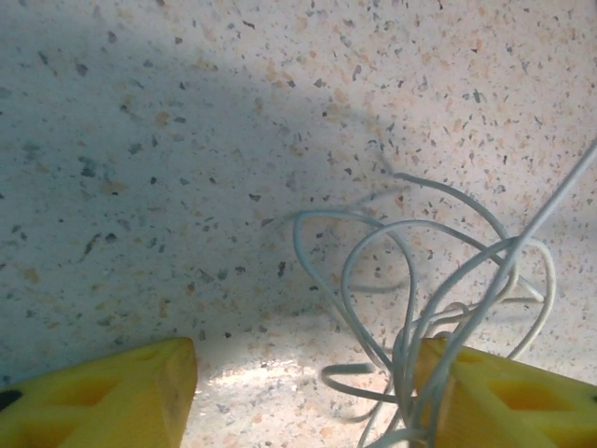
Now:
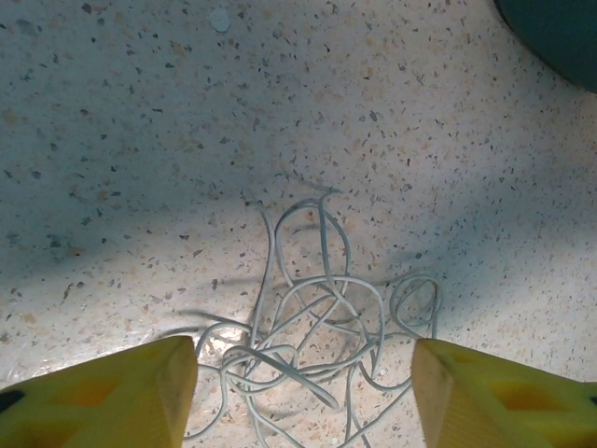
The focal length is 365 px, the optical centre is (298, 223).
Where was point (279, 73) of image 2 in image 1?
[388, 18]
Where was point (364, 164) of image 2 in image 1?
[462, 151]
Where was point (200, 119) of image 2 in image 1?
[296, 49]
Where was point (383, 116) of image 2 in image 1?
[486, 99]
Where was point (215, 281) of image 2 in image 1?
[282, 265]
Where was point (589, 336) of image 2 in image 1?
out of view
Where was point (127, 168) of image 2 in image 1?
[200, 89]
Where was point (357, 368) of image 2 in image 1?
hidden
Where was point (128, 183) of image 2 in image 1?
[197, 109]
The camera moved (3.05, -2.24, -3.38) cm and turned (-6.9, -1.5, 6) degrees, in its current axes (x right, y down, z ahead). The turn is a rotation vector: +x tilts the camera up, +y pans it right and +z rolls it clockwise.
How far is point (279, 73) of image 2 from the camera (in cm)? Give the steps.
In image 1: (388, 18)
Lens distortion: small
Without the rotation = (388, 18) rotated by (6.9, 1.5, -6) degrees = (380, -56)
Shift in y = -56 - 73 = -129 px
Pixels from centre = -56 - 223 = -279 px
Depth = (focal length * move down - pixels from centre * move ahead) / shift = (365 * (-2.24) - (-279) * (-3.38)) / (-129) = (-817.6 - 943.02) / (-129) = -1760.62 / (-129) = 13.6 cm
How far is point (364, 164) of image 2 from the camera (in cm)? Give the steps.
In image 1: (462, 151)
Lens distortion: small
Without the rotation = (462, 151) rotated by (6.9, 1.5, -6) degrees = (468, 85)
Shift in x = 468 - 364 = 104 px
Pixels from centre = 468 - 298 = 170 px
Depth = (focal length * move right - pixels from centre * move ahead) / shift = (365 * 3.05 - 170 * (-3.38)) / 104 = (1113.25 - (-574.6)) / 104 = 1687.85 / 104 = 16.2 cm
